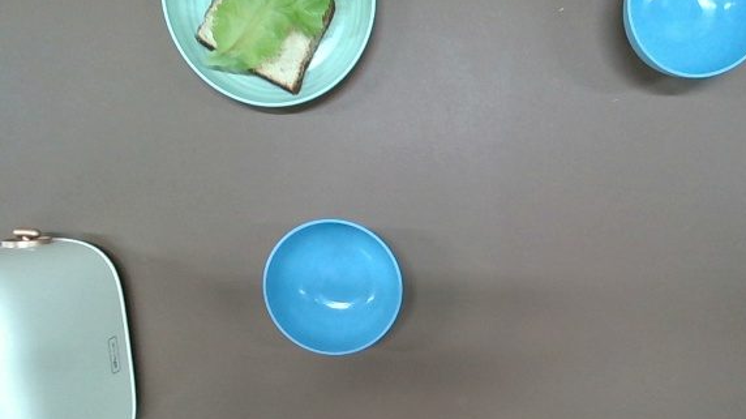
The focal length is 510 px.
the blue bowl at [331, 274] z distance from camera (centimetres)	53
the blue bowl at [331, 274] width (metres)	0.14
